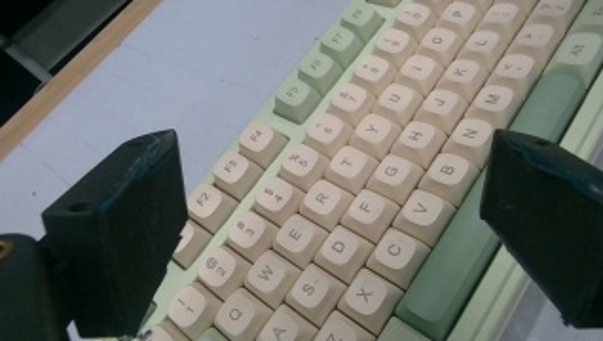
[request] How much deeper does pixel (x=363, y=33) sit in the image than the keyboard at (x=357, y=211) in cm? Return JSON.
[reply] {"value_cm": 5.1}
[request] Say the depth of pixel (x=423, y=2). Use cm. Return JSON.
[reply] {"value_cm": 20.9}
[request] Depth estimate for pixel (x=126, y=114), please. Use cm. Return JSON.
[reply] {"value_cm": 31.7}
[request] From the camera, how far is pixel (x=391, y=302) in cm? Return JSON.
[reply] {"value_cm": 14.0}
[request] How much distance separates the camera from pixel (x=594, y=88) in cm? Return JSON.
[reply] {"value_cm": 16.1}
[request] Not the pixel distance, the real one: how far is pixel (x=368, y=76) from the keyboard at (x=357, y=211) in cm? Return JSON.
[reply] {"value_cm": 6.8}
